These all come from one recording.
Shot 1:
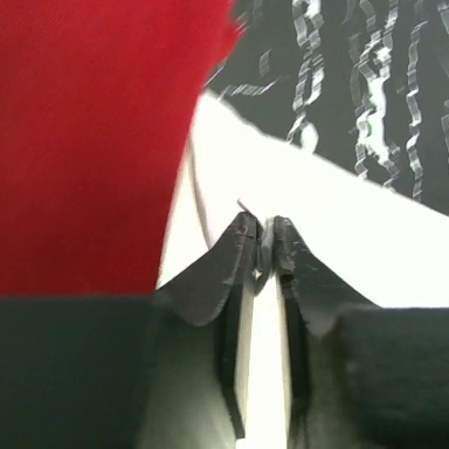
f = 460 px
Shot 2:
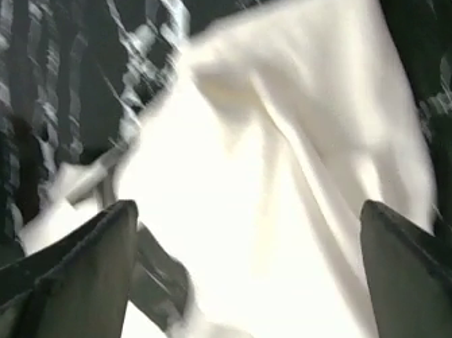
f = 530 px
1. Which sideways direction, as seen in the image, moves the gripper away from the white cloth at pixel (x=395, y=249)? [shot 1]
Left.
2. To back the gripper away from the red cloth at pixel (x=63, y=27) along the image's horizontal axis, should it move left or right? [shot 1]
Right.
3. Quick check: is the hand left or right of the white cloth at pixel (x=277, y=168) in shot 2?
Left.
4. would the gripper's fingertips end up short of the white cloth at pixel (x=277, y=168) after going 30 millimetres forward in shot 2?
Yes.
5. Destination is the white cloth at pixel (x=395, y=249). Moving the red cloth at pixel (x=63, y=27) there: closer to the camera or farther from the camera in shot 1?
Farther.
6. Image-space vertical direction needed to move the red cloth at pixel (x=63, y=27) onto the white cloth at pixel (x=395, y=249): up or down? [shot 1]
Down.
